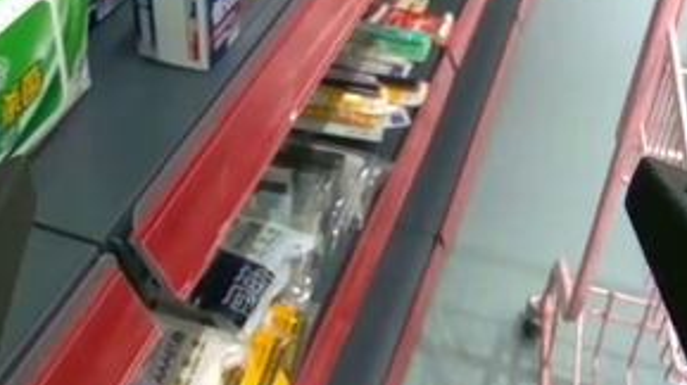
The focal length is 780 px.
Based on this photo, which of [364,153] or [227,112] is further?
[364,153]

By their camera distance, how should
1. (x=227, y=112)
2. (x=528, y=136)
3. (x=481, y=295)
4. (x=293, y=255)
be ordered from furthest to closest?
(x=528, y=136)
(x=481, y=295)
(x=293, y=255)
(x=227, y=112)

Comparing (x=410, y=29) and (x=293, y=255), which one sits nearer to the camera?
(x=293, y=255)

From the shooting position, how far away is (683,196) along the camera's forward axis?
12.1 cm

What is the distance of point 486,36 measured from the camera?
5.971 ft

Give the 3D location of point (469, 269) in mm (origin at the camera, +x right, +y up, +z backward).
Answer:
(244, -152, -1535)

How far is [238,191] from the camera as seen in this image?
38.4 cm

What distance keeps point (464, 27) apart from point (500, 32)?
0.615 m

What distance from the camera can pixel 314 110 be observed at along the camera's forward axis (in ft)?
3.391

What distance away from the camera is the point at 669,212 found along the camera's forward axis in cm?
12.2

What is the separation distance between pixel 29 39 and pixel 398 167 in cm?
70.6

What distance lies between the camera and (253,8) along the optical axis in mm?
446

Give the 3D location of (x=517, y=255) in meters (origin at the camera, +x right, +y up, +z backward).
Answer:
(0.343, -0.128, -1.578)

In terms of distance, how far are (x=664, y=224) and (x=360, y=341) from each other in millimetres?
1132

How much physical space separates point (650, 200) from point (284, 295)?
2.104ft

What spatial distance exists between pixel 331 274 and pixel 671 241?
73.6 cm

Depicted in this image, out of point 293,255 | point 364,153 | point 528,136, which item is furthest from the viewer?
point 528,136

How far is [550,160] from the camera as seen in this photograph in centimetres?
180.3

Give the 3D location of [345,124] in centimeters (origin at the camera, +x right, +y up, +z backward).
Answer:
(0.4, 8.6, -102.5)

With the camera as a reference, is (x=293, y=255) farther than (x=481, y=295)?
No

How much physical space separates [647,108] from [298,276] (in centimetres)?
40.7

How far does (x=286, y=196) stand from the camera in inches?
34.52

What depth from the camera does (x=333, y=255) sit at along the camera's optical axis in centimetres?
86.8
